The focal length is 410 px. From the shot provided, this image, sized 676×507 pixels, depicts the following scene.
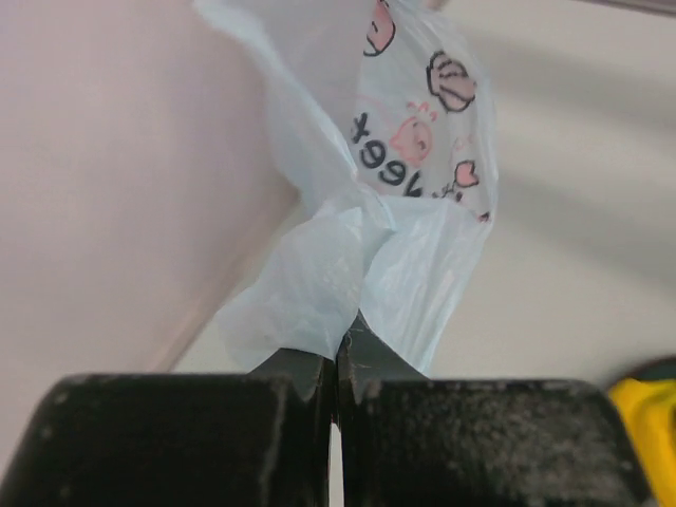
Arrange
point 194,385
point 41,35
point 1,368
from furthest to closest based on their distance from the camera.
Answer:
point 1,368 > point 41,35 > point 194,385

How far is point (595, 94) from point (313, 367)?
0.63 meters

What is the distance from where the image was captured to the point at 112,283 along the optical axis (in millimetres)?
485

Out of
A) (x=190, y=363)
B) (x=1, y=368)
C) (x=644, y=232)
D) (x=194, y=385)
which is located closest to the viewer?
(x=194, y=385)

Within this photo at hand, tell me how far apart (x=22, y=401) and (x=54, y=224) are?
0.22 m

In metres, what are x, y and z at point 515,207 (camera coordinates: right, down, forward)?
(0.221, -0.063, 0.522)

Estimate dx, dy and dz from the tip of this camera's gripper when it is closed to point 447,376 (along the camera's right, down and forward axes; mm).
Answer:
(123, 120, 324)

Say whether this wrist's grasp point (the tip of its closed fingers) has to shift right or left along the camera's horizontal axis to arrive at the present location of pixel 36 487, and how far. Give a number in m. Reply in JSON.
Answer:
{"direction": "left", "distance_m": 0.020}

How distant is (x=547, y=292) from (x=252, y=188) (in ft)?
1.36

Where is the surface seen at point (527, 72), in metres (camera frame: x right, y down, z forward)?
(0.269, -0.267, 0.592)

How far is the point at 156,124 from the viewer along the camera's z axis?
440mm

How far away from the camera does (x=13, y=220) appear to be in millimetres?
372

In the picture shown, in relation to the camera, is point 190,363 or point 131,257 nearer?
point 131,257

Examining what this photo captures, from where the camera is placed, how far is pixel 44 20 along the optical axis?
12.86 inches

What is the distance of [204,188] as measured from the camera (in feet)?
1.74

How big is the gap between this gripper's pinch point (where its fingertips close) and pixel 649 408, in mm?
353

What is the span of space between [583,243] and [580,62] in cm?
27.7

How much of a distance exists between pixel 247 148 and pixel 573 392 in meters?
0.57

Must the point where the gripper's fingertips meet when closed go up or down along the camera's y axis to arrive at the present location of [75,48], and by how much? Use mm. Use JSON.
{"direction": "up", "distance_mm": 197}

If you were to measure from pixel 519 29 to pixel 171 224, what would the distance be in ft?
1.92

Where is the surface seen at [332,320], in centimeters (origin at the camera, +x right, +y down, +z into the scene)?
(-0.3, 1.8, 11.7)

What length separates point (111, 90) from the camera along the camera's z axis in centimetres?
38.9

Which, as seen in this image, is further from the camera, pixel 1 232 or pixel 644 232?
pixel 644 232

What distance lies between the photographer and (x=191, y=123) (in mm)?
473

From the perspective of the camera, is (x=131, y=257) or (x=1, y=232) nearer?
(x=1, y=232)

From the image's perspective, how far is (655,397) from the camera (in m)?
0.36

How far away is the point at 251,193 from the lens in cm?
60.6
